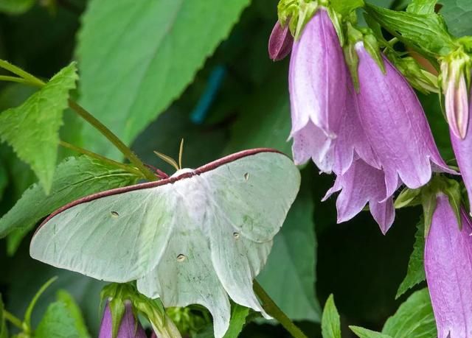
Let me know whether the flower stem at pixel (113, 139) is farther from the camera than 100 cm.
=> Nope.
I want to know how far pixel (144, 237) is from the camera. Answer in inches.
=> It's roughly 15.7 in from the lens.
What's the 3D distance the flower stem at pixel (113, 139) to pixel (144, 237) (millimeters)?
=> It's about 41 mm.
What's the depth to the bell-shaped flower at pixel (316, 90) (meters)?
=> Its depth is about 0.371 m.
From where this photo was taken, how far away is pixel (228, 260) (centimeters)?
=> Roughly 40.4 cm from the viewpoint.
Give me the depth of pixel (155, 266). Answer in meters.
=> 0.400 m from the camera.
